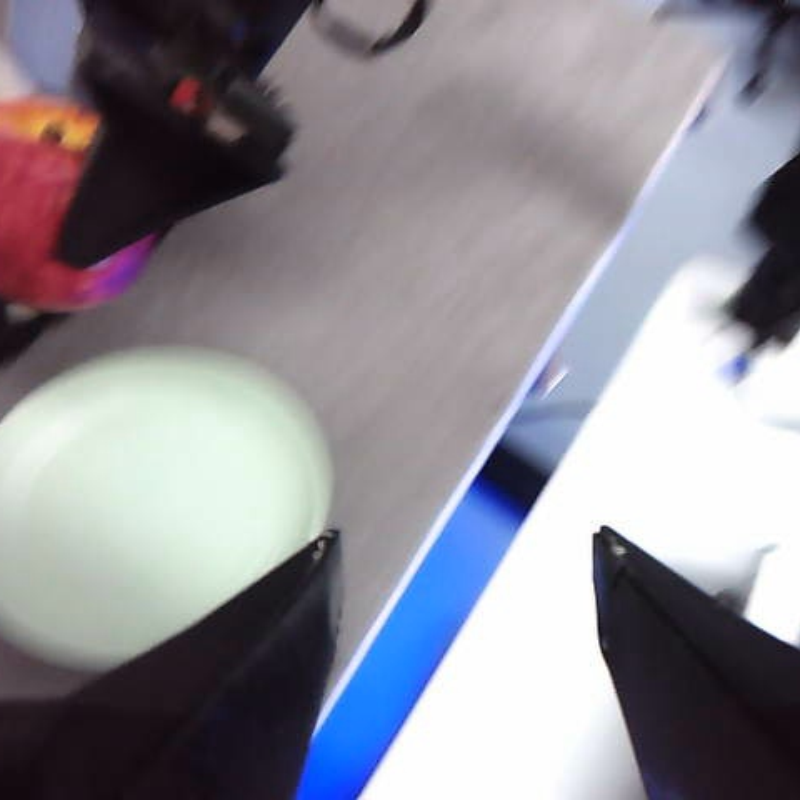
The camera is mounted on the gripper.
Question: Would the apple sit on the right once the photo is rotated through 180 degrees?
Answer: yes

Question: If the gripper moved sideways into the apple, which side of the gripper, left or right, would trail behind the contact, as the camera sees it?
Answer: right

